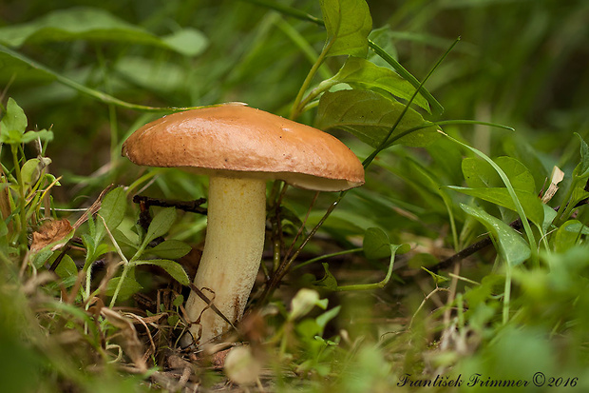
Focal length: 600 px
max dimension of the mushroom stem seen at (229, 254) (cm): 5.8
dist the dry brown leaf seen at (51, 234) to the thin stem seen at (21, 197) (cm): 1.6
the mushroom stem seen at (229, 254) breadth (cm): 2.0
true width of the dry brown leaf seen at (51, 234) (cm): 0.9
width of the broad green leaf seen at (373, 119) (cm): 1.8
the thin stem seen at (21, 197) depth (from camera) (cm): 17.2
